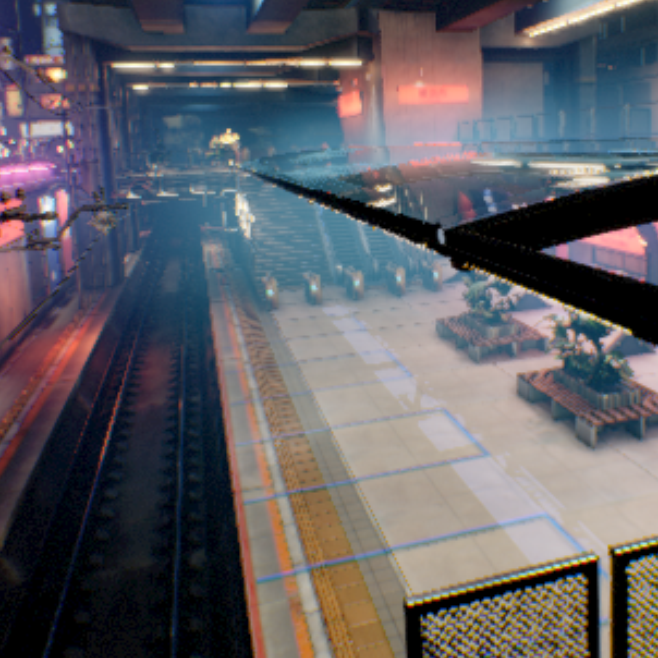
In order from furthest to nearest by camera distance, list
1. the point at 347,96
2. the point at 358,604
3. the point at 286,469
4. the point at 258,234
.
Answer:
the point at 347,96 → the point at 258,234 → the point at 286,469 → the point at 358,604

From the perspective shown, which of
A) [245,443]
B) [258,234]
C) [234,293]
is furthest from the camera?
[258,234]

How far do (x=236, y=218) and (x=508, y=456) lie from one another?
32325 millimetres

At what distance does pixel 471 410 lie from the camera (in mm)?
19158

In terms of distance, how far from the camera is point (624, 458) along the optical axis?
15658mm

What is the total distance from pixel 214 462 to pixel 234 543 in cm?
583

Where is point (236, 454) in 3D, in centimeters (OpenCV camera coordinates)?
(-210, 289, 1807)

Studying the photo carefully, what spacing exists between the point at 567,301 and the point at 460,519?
1157cm

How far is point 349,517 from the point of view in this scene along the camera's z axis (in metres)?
14.6

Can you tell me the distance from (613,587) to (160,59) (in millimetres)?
40393

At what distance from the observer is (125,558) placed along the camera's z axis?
16548mm

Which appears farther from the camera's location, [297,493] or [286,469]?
[286,469]

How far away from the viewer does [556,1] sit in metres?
35.4

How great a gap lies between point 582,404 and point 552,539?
514 cm

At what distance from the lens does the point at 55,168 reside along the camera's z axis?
1574 inches

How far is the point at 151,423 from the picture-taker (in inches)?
943

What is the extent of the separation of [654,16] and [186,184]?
127 feet

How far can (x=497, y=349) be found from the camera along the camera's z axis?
78.1ft

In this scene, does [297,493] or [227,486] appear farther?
[227,486]

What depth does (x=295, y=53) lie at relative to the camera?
132ft

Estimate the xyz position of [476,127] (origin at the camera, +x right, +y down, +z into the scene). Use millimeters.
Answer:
(8712, -11868, 38958)

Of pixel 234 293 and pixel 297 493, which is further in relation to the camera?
pixel 234 293

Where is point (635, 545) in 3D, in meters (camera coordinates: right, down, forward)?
(1.84, 1.27, 4.20)
